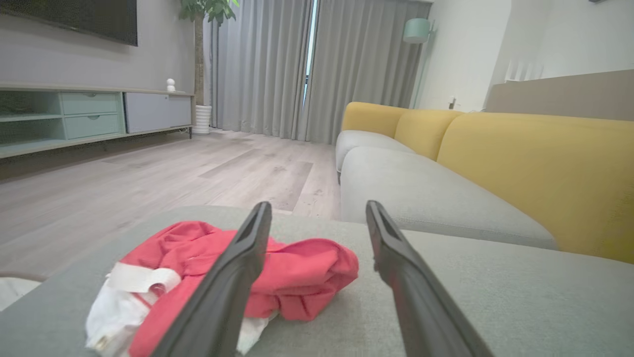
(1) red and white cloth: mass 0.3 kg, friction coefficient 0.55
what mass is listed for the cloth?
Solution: 0.3 kg
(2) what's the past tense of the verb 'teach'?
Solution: Taught
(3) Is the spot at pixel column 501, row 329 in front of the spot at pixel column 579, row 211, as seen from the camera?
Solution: Yes
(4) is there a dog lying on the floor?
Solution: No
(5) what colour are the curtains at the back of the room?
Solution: Grey
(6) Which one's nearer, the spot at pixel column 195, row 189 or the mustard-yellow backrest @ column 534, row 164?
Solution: The mustard-yellow backrest @ column 534, row 164
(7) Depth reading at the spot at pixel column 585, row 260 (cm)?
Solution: Roughly 46.8 cm
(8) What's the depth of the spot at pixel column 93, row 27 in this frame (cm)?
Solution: Roughly 164.6 cm
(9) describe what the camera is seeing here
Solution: A living room seen past two dark gripper fingers, with a crumpled red and white cloth on a grey surface in front, a yellow and grey sofa on the right, and a TV above a low cabinet on the left.
